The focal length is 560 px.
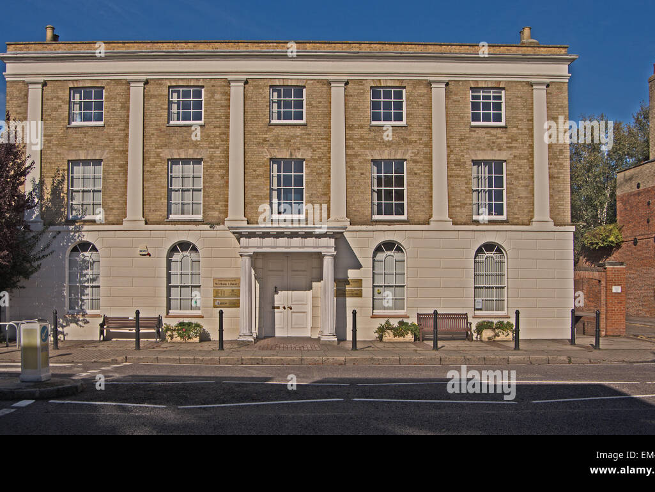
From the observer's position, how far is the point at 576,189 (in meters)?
44.2

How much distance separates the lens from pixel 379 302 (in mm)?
19084

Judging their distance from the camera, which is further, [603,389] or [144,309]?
[144,309]

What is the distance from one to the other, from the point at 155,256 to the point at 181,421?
37.9 feet

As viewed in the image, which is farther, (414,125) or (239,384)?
(414,125)

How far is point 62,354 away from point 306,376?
7.56m

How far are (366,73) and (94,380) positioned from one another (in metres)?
13.3

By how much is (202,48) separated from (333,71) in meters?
4.56

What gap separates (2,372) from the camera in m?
12.3

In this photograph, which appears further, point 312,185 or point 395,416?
point 312,185

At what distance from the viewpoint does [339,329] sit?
18653 millimetres

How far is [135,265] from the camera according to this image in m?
18.5

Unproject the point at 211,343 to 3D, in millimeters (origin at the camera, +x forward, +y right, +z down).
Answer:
(17834, -3719, 3122)

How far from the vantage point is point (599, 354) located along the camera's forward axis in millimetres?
16451

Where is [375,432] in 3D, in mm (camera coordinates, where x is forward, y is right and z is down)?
(7369, 620, 2425)

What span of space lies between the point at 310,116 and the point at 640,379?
12.2 meters

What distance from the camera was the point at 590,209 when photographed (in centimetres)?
4183

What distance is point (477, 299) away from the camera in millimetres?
19418

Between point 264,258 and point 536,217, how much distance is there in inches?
369

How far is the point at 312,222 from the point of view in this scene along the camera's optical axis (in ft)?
61.5

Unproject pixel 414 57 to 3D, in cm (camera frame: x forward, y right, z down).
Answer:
(1946, 296, -644)
